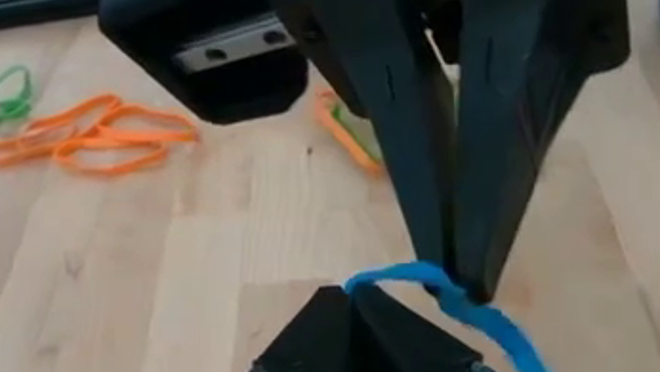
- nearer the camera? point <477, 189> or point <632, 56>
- Point <477, 189> is closer to the camera.
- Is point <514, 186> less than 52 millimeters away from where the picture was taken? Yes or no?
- No.
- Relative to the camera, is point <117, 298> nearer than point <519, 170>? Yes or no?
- No.
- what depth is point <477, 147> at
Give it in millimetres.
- 122 millimeters, roughly.
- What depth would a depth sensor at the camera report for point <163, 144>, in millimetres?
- 395 millimeters.
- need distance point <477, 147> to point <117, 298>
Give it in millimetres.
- 255 millimeters
